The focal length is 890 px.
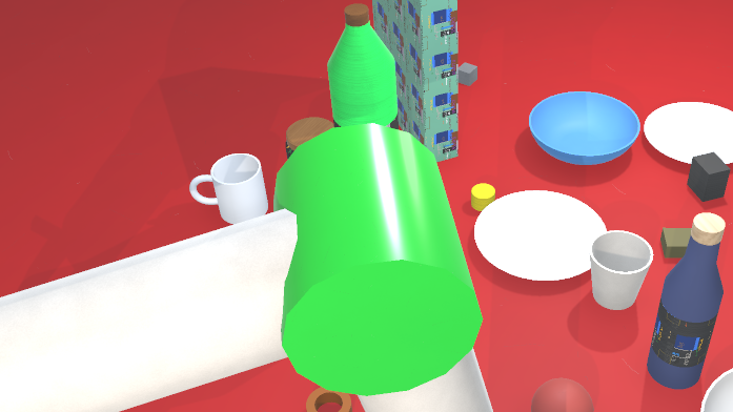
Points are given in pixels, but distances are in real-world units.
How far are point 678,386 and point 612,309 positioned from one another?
0.13m

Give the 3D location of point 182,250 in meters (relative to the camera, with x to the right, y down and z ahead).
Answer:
(-0.095, 0.023, 0.461)

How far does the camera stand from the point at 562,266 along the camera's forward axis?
1.16 metres

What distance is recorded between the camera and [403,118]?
139.9cm

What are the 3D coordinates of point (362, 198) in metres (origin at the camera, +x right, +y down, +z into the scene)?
(-0.002, -0.004, 0.448)

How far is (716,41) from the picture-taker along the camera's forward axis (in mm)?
1554

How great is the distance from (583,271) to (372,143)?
72.4cm

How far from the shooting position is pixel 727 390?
97.7cm

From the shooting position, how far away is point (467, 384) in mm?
532

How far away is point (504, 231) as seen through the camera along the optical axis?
1226 millimetres

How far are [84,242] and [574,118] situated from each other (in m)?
0.77

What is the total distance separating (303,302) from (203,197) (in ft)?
2.93

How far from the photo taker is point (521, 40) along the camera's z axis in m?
1.60

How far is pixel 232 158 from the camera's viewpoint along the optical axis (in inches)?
50.54

